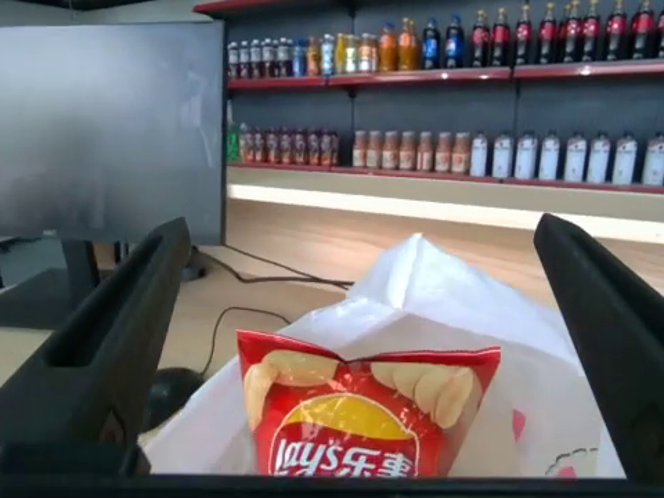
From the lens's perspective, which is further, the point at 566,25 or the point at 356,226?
the point at 566,25

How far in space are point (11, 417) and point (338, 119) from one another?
6.741ft

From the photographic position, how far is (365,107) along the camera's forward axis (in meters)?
1.956

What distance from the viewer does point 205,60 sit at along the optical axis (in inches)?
18.38

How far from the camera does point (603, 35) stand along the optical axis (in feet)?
4.684

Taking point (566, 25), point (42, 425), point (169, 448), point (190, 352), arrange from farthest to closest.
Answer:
point (566, 25) → point (190, 352) → point (169, 448) → point (42, 425)

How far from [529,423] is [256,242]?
1.449ft

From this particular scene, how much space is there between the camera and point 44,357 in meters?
0.075

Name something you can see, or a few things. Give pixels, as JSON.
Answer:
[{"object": "chips bag", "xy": [363, 414]}]

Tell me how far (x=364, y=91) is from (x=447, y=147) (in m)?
0.456

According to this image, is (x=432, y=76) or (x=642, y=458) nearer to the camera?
(x=642, y=458)

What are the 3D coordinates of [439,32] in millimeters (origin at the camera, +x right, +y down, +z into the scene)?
(390, -790, 1652)

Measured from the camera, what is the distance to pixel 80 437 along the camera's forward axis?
65 millimetres

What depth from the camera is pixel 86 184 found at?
0.510m

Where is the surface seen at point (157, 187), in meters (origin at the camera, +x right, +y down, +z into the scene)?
(-0.190, -0.066, 0.492)

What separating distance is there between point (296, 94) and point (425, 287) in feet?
6.477

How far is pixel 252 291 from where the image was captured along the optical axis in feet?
1.946

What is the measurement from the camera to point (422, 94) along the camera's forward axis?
1.840m
